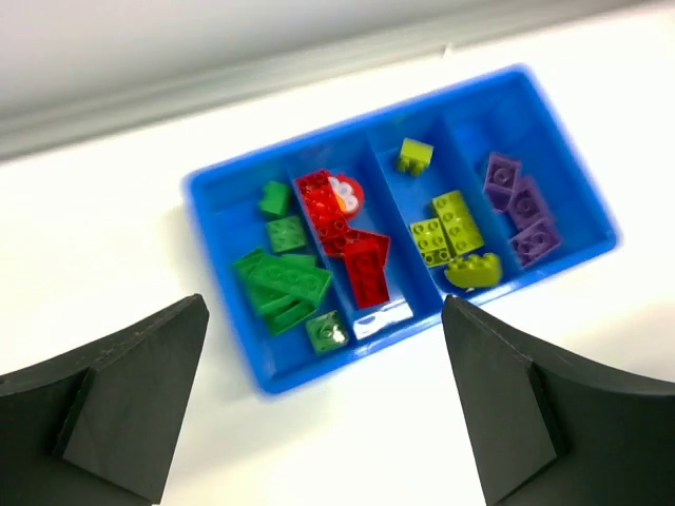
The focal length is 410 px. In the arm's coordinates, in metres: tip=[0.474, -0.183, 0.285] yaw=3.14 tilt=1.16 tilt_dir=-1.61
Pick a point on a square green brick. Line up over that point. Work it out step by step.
Square green brick: pixel (287, 232)
Where the gripper would land: (312, 349)
Offset right in the image: about -0.026 m
Offset up in the image: about 0.112 m
Image right, in the arm's axes = (cos(yaw), sin(yaw)) = (cos(3.14), sin(3.14)) = (-1.000, 0.002)
Image up, in the arm's axes = (-sin(yaw), cos(yaw)) = (-0.002, -1.000)
Move = offset right * image right + offset up * image up = -0.026 * (-1.000, 0.002) + 0.112 * (-0.002, -1.000) = (0.026, -0.112) m
Goal = tip + move = (0.474, -0.183) + (0.026, -0.112) = (0.500, -0.295) m
Distance to move = sqrt(0.026^2 + (-0.112)^2) = 0.115 m
Lined up to begin with (within 0.02 m)? 0.115 >= 0.02, so no
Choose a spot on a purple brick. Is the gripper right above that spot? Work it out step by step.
Purple brick: pixel (533, 242)
Where the gripper would land: (312, 349)
Offset right in the image: about 0.223 m
Offset up in the image: about 0.102 m
Image right, in the arm's axes = (cos(yaw), sin(yaw)) = (cos(3.14), sin(3.14)) = (-1.000, 0.002)
Image up, in the arm's axes = (-sin(yaw), cos(yaw)) = (-0.002, -1.000)
Move = offset right * image right + offset up * image up = 0.223 * (-1.000, 0.002) + 0.102 * (-0.002, -1.000) = (-0.223, -0.102) m
Goal = tip + move = (0.474, -0.183) + (-0.223, -0.102) = (0.251, -0.285) m
Distance to move = sqrt((-0.223)^2 + (-0.102)^2) = 0.245 m
Lined up (within 0.02 m)? 0.245 >= 0.02, so no
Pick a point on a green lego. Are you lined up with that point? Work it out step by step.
Green lego: pixel (462, 232)
Where the gripper would land: (312, 349)
Offset right in the image: about 0.151 m
Offset up in the image: about 0.114 m
Image right, in the arm's axes = (cos(yaw), sin(yaw)) = (cos(3.14), sin(3.14)) = (-1.000, 0.002)
Image up, in the arm's axes = (-sin(yaw), cos(yaw)) = (-0.002, -1.000)
Move = offset right * image right + offset up * image up = 0.151 * (-1.000, 0.002) + 0.114 * (-0.002, -1.000) = (-0.151, -0.114) m
Goal = tip + move = (0.474, -0.183) + (-0.151, -0.114) = (0.323, -0.297) m
Distance to move = sqrt((-0.151)^2 + (-0.114)^2) = 0.189 m
Lined up (within 0.02 m)? 0.189 >= 0.02, so no
